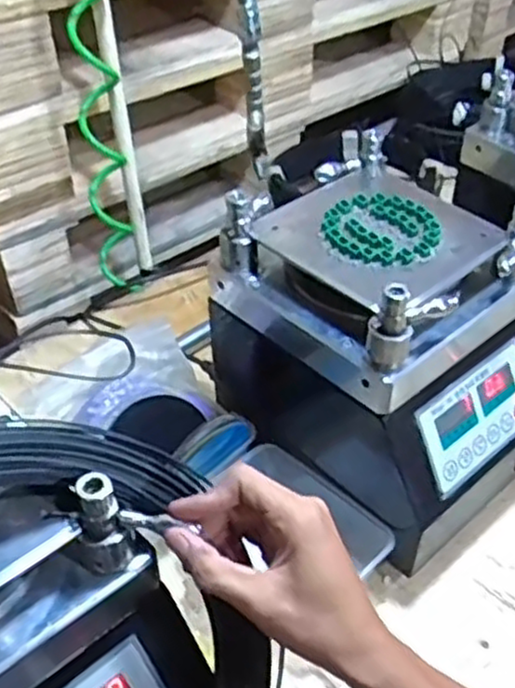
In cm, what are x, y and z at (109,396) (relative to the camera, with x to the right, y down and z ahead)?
(-14.1, 5.2, 71.9)

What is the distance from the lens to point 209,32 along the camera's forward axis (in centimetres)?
108.5

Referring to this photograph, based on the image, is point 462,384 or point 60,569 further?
point 462,384

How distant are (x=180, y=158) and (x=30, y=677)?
2.837 ft

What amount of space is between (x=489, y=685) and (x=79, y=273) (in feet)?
2.61

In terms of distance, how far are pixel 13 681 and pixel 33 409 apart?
0.986 feet

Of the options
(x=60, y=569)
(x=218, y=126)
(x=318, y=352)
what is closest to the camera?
(x=60, y=569)

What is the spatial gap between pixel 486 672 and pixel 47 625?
0.41 meters

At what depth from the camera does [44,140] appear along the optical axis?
3.160ft

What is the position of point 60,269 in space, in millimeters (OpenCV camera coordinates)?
(-271, -99, 1071)

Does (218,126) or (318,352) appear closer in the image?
(318,352)

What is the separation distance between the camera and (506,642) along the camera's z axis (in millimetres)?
645

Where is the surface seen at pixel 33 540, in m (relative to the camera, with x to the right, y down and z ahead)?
(-0.125, 0.111, 0.414)

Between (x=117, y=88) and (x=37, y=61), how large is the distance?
92mm

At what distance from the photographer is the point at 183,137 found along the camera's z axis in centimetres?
114.9

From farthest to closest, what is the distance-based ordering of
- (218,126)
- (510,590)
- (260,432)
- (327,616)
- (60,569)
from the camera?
1. (218,126)
2. (260,432)
3. (510,590)
4. (60,569)
5. (327,616)

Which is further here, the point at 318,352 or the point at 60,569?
the point at 318,352

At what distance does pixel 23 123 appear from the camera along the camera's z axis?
3.072 ft

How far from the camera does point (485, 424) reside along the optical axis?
66.9 cm

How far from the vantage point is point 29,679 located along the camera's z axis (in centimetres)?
44.1

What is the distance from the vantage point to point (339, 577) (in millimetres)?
394

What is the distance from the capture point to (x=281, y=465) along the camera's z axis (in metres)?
0.72

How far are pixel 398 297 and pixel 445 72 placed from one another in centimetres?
97.9
